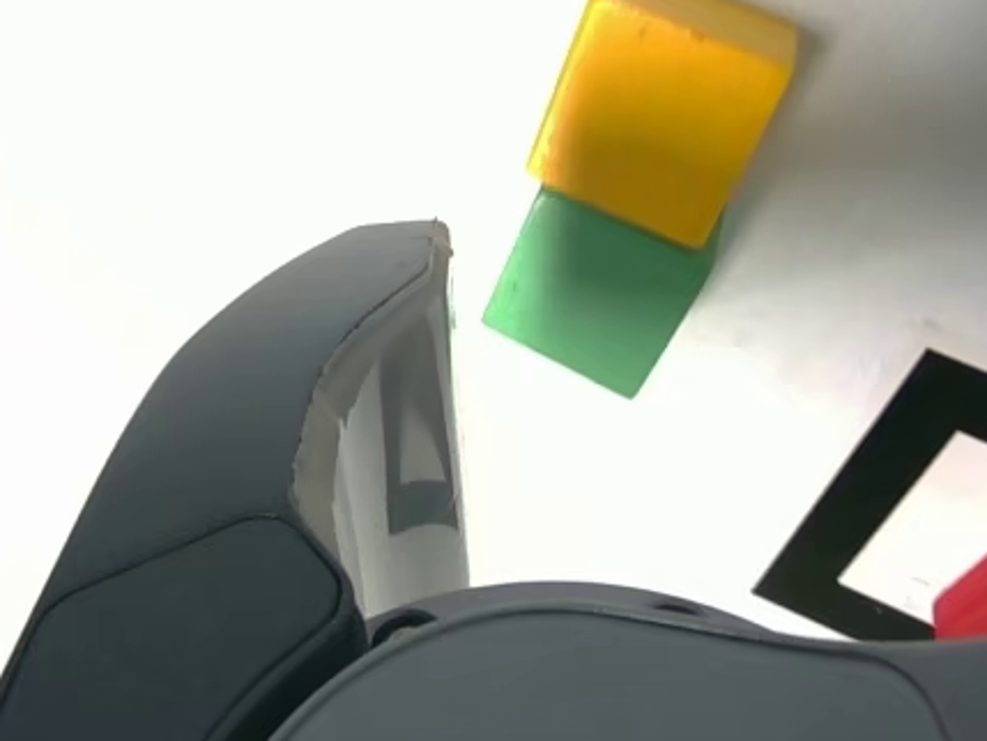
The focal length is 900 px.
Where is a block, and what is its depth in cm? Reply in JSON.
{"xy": [679, 70], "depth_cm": 17.0}
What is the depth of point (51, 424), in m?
0.355
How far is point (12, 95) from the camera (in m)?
0.281
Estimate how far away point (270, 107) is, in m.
0.251
